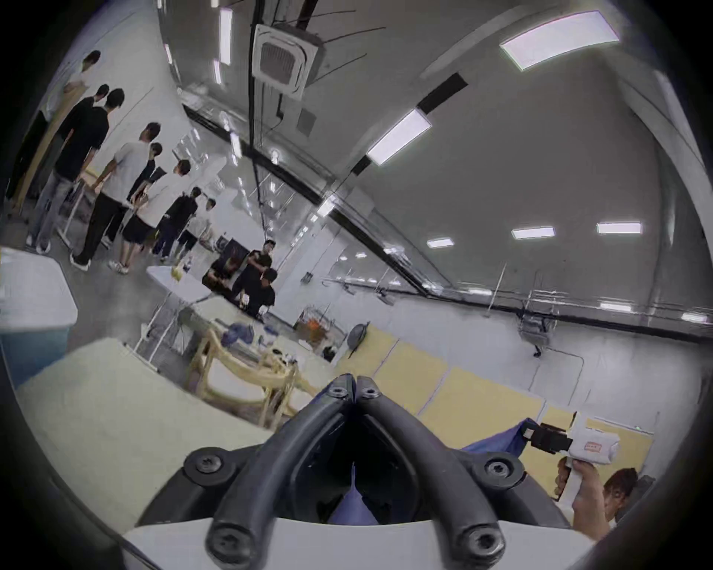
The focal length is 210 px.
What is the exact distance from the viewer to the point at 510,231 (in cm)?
448.9

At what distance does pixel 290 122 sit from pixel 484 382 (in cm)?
780.1

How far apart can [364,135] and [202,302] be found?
202.68 inches

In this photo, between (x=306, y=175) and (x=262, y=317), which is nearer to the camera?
(x=262, y=317)

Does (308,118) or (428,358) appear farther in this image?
(308,118)

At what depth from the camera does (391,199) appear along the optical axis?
6.626 meters

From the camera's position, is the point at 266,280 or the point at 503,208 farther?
the point at 503,208

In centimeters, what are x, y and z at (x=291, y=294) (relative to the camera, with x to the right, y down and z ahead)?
(-206.9, 25.1, 652.3)

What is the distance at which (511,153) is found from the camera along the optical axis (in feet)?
9.255

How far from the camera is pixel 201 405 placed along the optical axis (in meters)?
0.703

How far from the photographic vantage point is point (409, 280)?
7486 mm

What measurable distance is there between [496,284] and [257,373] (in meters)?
8.263

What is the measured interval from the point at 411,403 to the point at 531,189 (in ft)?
15.381

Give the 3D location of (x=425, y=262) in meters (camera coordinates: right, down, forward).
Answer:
(3.009, -1.029, 8.964)

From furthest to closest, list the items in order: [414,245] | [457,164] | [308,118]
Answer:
[414,245]
[308,118]
[457,164]

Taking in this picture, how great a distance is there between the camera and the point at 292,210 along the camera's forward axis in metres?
7.199

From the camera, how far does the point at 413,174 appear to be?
505.5 cm

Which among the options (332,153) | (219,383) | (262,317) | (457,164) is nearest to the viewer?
(219,383)

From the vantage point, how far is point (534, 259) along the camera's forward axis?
4.585m

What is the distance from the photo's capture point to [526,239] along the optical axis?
4.319 m

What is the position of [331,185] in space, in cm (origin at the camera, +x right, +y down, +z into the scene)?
(-77.4, -305.3, 589.6)

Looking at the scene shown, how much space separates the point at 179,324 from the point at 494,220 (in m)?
6.450

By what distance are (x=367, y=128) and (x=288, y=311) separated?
18.772 ft
